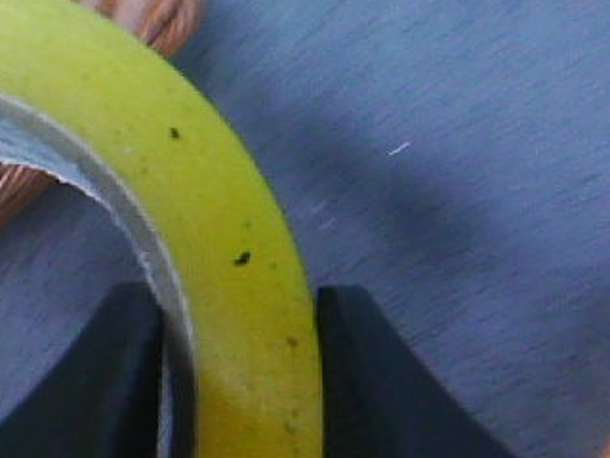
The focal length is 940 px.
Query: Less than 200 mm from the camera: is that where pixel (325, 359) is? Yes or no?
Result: Yes.
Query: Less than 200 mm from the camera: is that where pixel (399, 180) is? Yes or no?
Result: No.
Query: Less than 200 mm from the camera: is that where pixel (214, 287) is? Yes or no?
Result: Yes.
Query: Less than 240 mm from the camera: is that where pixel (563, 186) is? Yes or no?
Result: No.
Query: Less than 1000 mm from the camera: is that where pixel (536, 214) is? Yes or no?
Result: Yes.
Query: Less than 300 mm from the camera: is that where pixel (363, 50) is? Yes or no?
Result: No.
